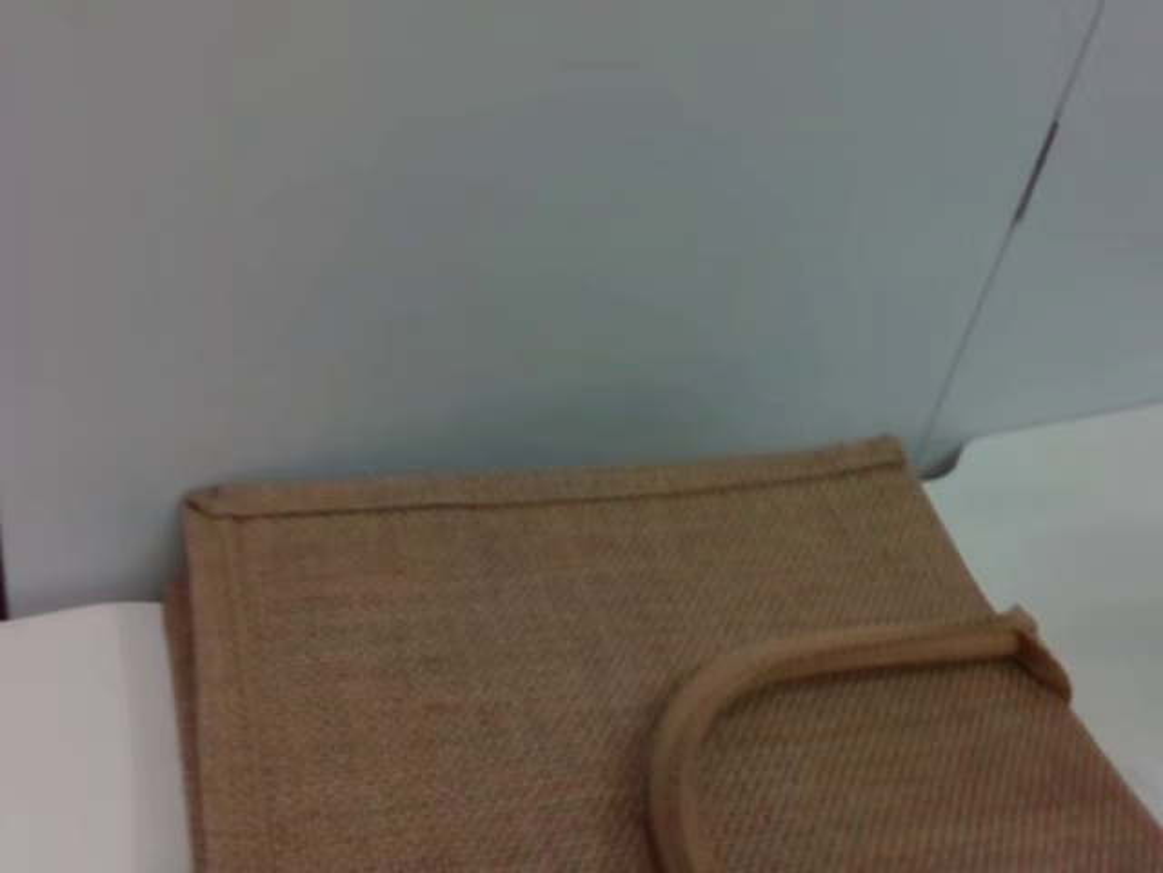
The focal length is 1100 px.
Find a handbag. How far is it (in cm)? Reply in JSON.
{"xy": [547, 637], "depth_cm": 33.0}
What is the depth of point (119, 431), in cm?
32.4
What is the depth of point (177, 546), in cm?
35.5
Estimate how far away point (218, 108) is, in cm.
28.6
